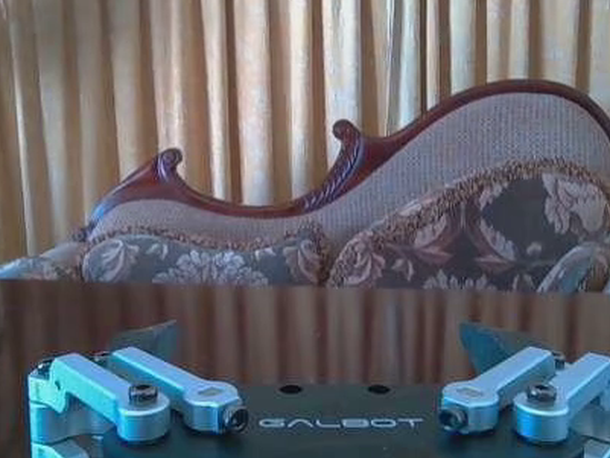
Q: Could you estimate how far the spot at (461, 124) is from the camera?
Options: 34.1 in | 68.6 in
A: 68.6 in
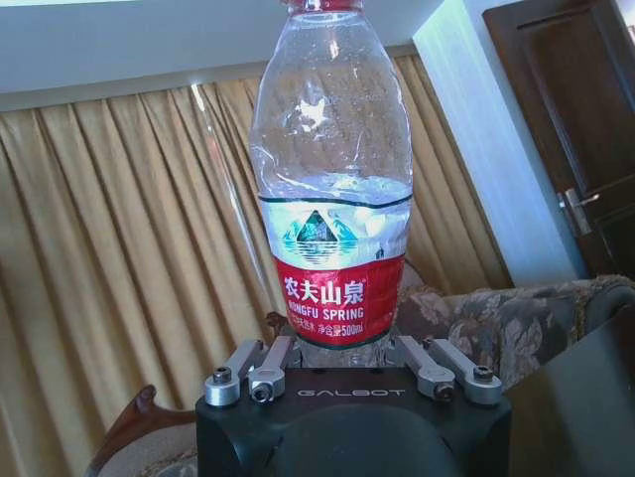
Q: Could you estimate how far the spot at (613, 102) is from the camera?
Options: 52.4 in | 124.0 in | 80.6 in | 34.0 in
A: 80.6 in
